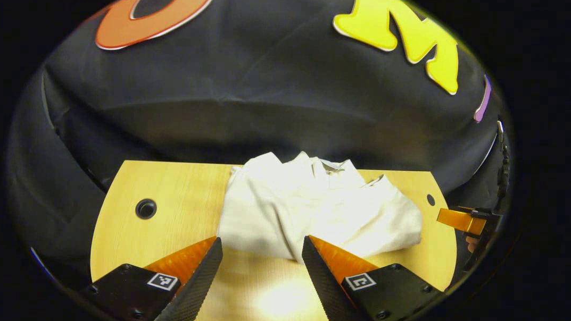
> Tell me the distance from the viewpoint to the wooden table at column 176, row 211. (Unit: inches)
Somewhere near 9.7 in.
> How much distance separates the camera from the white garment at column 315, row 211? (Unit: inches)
Somewhere near 10.2 in.
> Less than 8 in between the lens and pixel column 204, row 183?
Nope
